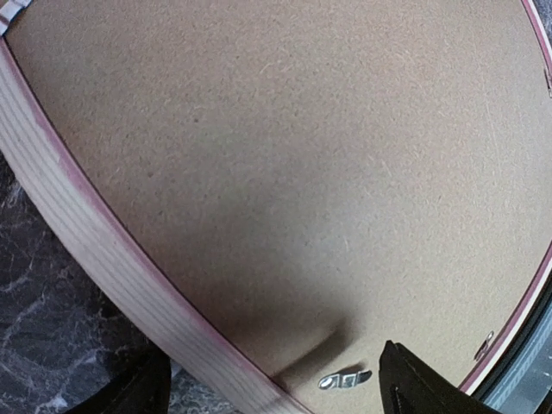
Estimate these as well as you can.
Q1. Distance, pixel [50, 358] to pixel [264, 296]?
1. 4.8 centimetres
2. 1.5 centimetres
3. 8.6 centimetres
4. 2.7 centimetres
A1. 3

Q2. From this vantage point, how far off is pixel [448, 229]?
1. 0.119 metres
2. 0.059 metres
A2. 1

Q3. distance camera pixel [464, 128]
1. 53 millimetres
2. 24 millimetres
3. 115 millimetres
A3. 3

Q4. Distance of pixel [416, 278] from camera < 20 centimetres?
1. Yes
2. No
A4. 1

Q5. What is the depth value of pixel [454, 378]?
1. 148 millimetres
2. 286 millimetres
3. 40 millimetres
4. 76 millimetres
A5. 1

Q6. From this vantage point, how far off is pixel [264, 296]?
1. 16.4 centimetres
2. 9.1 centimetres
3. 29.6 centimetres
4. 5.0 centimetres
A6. 2

